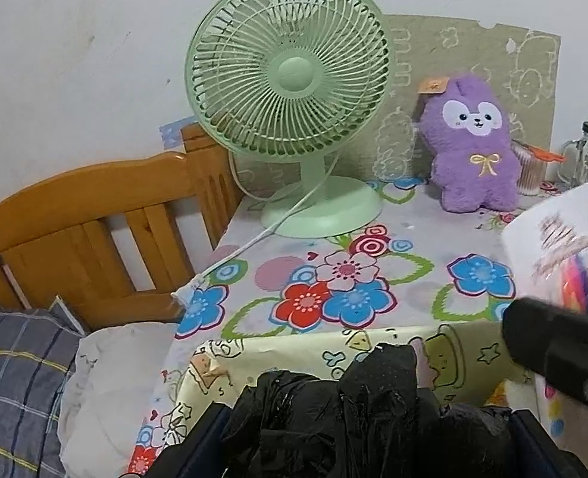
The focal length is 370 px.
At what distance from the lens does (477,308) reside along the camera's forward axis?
30.8 cm

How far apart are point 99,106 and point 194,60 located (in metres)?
0.359

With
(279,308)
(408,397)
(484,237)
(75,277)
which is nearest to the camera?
(408,397)

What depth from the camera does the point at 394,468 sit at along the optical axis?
0.223ft

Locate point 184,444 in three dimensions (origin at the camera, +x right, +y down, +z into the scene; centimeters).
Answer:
(-3.1, 5.1, 8.1)

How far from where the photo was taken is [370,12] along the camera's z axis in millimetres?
319

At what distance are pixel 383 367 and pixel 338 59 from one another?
0.330 m

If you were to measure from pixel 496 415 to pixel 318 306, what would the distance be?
27.4 cm

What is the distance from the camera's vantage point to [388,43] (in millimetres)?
341

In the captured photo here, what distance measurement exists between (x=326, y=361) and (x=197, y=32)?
12.82 inches

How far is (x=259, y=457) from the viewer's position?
8.1 centimetres

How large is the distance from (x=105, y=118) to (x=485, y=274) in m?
0.659

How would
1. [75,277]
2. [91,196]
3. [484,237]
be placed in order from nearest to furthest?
[484,237] < [91,196] < [75,277]

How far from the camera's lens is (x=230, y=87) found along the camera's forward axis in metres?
0.346

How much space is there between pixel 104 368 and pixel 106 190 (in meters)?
0.327

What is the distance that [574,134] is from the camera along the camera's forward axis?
509mm

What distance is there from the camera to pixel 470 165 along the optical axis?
1.477 feet

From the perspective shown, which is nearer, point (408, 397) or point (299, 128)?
point (408, 397)

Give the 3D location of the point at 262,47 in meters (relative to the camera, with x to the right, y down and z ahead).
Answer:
(-0.038, -0.187, 0.323)

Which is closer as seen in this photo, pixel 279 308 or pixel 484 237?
pixel 279 308

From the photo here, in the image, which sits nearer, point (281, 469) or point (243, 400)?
point (281, 469)

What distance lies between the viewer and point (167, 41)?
1.706 ft

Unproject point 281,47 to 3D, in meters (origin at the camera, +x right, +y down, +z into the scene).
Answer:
(-0.021, -0.187, 0.322)
